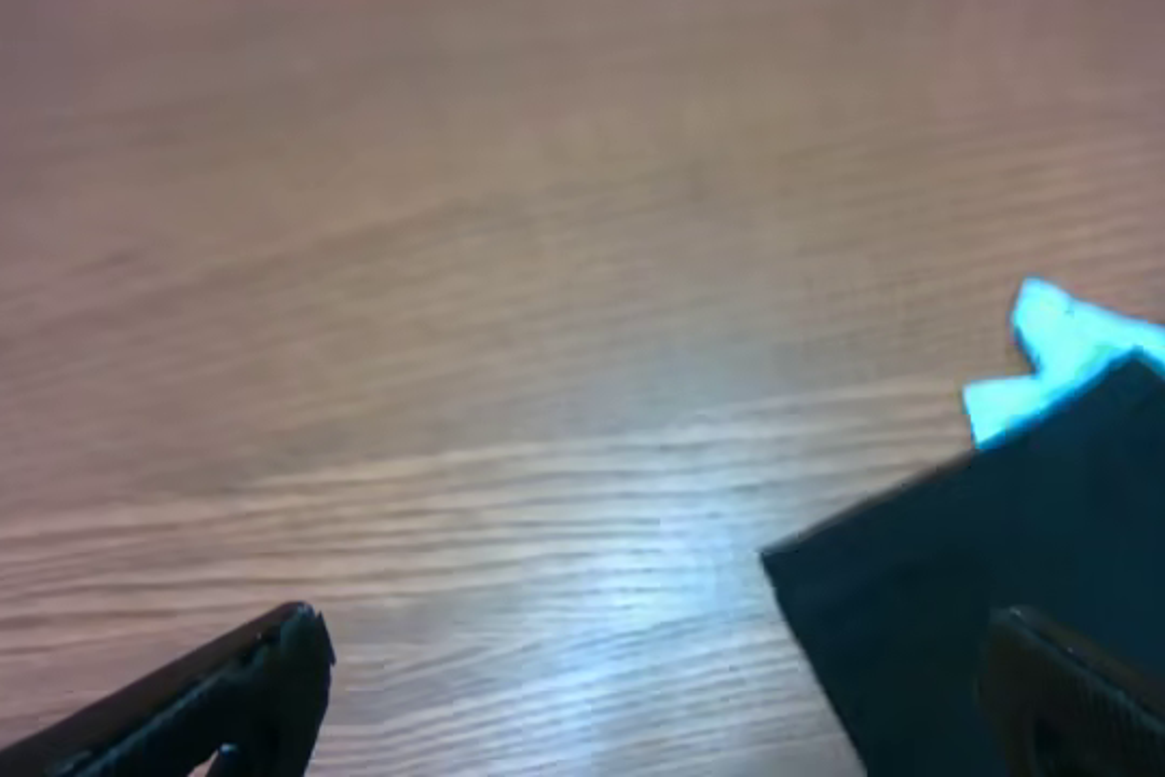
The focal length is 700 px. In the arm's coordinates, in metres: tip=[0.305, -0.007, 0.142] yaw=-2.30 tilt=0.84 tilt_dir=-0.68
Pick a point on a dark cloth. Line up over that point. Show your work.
Dark cloth: pixel (1150, 519)
Where the gripper would land: (683, 670)
Offset right in the image: about 0.158 m
Offset up in the image: about 0.046 m
Image right, in the arm's axes = (cos(yaw), sin(yaw)) = (cos(-2.30), sin(-2.30)) = (-0.666, -0.746)
Image up, in the arm's axes = (-sin(yaw), cos(yaw)) = (0.746, -0.666)
Move = offset right * image right + offset up * image up = 0.158 * (-0.666, -0.746) + 0.046 * (0.746, -0.666) = (-0.071, -0.149) m
New position = tip + move = (0.305, -0.007) + (-0.071, -0.149) = (0.234, -0.156) m
Length of the move = sqrt((-0.071)^2 + (-0.149)^2) = 0.165 m
Lined up before the move (within 0.02 m)? 0.165 >= 0.02, so no
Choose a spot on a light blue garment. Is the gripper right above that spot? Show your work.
Light blue garment: pixel (1075, 335)
Where the gripper would land: (683, 670)
Offset right in the image: about 0.151 m
Offset up in the image: about 0.118 m
Image right, in the arm's axes = (cos(yaw), sin(yaw)) = (cos(-2.30), sin(-2.30)) = (-0.666, -0.746)
Image up, in the arm's axes = (-sin(yaw), cos(yaw)) = (0.746, -0.666)
Move = offset right * image right + offset up * image up = 0.151 * (-0.666, -0.746) + 0.118 * (0.746, -0.666) = (-0.013, -0.191) m
New position = tip + move = (0.305, -0.007) + (-0.013, -0.191) = (0.292, -0.198) m
Length of the move = sqrt((-0.013)^2 + (-0.191)^2) = 0.191 m
Lined up (within 0.02 m)? 0.191 >= 0.02, so no
